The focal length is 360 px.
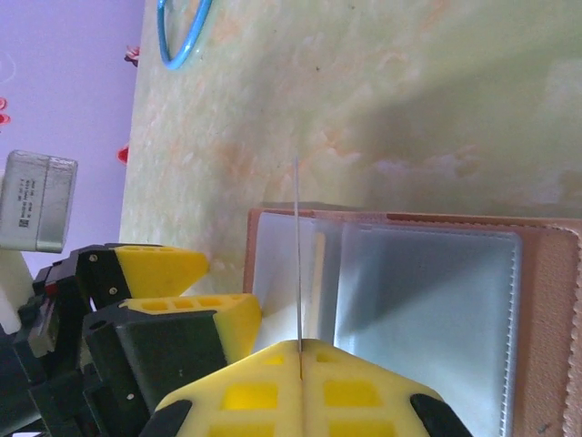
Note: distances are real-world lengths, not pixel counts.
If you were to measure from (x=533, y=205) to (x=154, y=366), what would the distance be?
136 millimetres

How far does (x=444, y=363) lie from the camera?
0.10 metres

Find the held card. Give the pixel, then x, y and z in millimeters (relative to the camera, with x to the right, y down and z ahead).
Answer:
(297, 263), at (2, 20, 158)

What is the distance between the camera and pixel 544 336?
0.287 ft

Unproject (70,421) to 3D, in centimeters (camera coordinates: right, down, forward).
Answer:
(-8.9, 8.1, 14.0)

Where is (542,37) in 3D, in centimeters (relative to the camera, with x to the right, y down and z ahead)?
(6.7, -4.9, 9.4)

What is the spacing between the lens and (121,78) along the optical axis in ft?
2.00

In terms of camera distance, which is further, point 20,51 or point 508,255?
point 20,51

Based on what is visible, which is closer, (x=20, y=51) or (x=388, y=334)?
(x=388, y=334)

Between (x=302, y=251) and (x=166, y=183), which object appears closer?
(x=302, y=251)

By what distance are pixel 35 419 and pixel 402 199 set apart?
18.0 centimetres

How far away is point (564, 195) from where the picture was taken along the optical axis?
87 millimetres

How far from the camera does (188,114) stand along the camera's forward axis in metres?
0.33

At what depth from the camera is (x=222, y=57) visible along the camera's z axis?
0.28 m

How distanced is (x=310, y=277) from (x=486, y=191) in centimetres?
7.7

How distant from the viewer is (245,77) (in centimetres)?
24.0

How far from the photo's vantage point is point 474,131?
10.7 cm

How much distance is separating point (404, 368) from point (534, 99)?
88mm
